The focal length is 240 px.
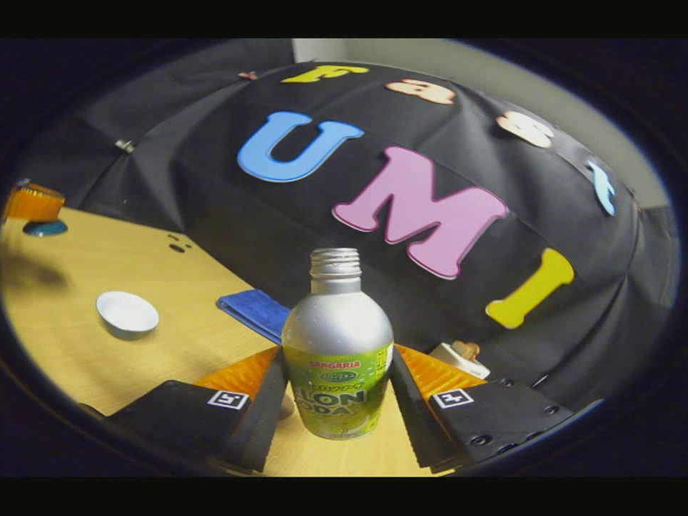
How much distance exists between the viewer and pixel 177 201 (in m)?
0.51

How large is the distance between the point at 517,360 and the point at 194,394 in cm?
110.1

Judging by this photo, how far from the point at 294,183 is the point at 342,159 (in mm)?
155

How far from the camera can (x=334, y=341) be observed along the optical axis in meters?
0.10

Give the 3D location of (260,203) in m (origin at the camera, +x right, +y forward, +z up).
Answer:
(-0.235, 0.602, 0.177)

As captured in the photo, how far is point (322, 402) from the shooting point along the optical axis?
0.330ft

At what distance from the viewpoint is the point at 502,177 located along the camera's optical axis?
0.56m

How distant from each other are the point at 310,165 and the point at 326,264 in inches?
22.16

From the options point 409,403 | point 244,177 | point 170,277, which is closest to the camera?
point 409,403

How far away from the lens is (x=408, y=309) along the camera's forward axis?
697 mm

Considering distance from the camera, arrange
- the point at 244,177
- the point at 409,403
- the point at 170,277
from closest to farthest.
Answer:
1. the point at 409,403
2. the point at 170,277
3. the point at 244,177

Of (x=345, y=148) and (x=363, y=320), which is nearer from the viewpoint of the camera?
(x=363, y=320)

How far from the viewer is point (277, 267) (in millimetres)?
677

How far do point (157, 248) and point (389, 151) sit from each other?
26.79 inches

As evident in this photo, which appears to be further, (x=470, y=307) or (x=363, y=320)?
(x=470, y=307)

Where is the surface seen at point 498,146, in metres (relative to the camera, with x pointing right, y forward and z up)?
(0.493, 0.524, 0.405)

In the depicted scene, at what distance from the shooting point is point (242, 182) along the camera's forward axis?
558mm

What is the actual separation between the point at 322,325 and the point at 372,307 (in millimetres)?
29

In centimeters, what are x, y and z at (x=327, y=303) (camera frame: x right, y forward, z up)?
(-0.8, 11.1, -2.6)

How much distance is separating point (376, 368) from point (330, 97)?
71.1 cm

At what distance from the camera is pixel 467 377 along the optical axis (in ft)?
0.28

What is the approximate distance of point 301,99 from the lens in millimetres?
483

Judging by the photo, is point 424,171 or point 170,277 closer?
point 170,277
